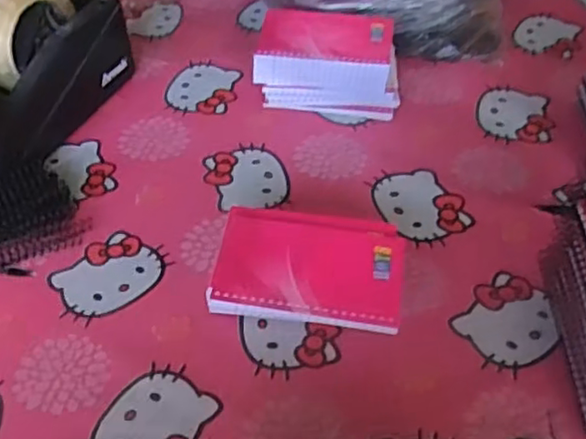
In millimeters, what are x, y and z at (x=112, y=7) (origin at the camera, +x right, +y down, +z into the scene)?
(-176, -206, 635)

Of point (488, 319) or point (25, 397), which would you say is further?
point (488, 319)

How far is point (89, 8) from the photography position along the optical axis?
623mm

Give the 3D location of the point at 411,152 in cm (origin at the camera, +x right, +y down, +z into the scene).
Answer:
(11.3, -6.4, 62.7)

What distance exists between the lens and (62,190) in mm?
579

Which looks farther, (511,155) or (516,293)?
(511,155)

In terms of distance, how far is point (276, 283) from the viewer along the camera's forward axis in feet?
1.505

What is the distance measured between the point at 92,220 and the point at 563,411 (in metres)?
0.403

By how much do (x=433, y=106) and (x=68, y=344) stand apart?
419 millimetres

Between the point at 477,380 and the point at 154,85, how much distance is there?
0.443 m

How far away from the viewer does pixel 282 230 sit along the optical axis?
500 mm

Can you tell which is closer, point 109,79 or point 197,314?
point 197,314

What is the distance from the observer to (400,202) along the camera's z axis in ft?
1.918

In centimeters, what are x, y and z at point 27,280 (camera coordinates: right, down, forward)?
(-21.6, 5.0, 52.6)

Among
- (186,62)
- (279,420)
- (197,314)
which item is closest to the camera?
(279,420)

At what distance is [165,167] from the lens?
0.615 meters

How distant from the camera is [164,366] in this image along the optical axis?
1.554 feet

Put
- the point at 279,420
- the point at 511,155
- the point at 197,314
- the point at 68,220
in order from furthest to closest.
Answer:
the point at 511,155, the point at 68,220, the point at 197,314, the point at 279,420

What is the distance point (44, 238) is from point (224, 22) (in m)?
0.363

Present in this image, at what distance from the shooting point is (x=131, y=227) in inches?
22.10

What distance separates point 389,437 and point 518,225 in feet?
0.755

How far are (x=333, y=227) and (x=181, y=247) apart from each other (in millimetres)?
135

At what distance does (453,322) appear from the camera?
1.650ft
